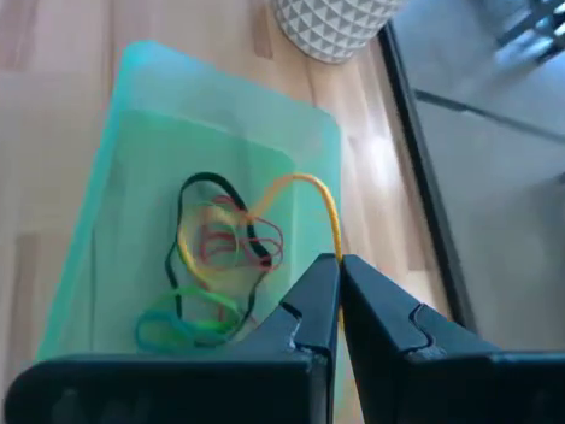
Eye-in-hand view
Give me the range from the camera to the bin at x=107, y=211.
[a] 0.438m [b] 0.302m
b
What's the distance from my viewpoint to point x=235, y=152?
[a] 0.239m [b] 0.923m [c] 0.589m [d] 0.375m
d
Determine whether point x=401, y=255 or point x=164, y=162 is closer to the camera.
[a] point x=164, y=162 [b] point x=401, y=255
a
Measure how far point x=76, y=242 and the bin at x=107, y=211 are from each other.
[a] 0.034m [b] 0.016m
a
